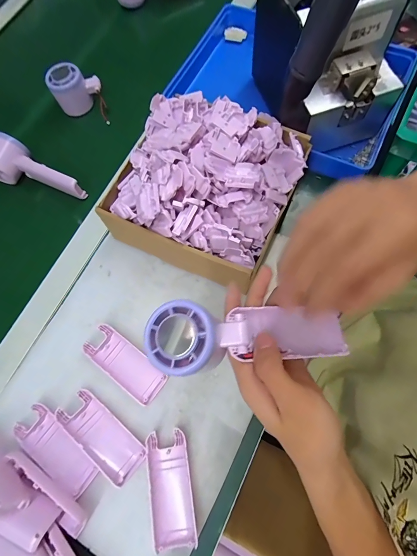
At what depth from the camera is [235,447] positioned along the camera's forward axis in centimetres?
32.6

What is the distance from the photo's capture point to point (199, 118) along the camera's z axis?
36.2 cm

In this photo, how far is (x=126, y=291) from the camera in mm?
391

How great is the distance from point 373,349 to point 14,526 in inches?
17.29

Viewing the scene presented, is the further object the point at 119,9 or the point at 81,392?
the point at 119,9

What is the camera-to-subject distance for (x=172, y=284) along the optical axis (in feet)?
1.281

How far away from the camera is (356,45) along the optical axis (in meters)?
0.355

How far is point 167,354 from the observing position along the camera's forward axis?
21.9 centimetres

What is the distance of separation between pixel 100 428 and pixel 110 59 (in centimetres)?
74.0

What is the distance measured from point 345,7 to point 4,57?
77.5 cm

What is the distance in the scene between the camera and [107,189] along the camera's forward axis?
1.158 feet

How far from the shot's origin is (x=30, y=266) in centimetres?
79.1

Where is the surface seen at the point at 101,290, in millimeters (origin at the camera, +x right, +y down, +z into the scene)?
(-140, 17, 392)

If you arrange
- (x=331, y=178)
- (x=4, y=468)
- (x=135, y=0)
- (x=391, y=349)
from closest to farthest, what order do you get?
(x=4, y=468), (x=391, y=349), (x=331, y=178), (x=135, y=0)

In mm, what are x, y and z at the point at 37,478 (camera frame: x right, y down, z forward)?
(-172, 201, 300)

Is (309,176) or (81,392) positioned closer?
(81,392)

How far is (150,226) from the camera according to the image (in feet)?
1.111

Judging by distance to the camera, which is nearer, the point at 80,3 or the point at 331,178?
the point at 331,178

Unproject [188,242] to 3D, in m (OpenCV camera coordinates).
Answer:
(-0.023, -0.040, 0.333)

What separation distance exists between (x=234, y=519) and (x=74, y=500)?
0.207 metres

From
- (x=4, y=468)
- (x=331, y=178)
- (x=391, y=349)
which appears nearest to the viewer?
(x=4, y=468)

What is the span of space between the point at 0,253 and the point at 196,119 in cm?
66.3

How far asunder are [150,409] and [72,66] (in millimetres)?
512
